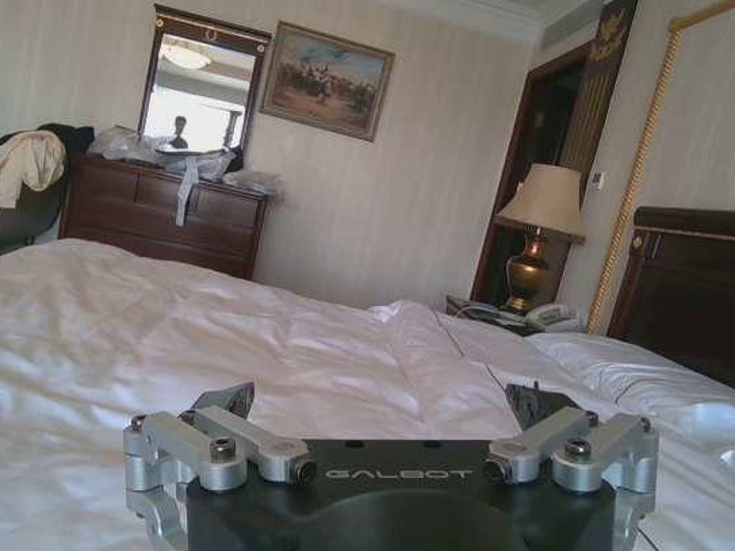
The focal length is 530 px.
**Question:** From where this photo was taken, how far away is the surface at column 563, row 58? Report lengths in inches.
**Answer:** That's 128.5 in.

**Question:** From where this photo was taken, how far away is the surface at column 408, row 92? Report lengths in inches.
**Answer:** That's 146.1 in.

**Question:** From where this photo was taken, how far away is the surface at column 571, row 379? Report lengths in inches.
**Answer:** That's 53.2 in.

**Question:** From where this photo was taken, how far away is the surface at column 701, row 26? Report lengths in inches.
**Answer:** That's 83.2 in.

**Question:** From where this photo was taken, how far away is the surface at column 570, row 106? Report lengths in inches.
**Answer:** That's 145.4 in.

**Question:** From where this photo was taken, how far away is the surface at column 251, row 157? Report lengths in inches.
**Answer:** That's 143.5 in.

